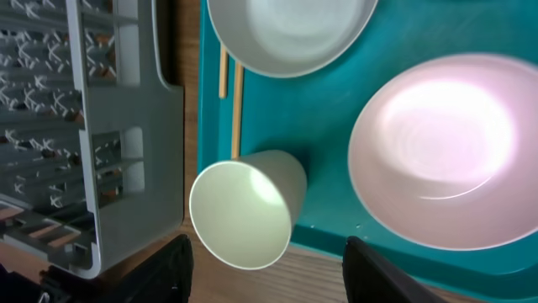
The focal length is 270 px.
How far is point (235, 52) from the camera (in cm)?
20.1
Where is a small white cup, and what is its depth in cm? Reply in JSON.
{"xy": [249, 188], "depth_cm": 24.4}
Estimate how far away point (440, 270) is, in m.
0.22
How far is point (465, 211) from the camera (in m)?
0.19
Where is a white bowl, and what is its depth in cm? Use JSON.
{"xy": [443, 146], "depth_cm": 19.9}
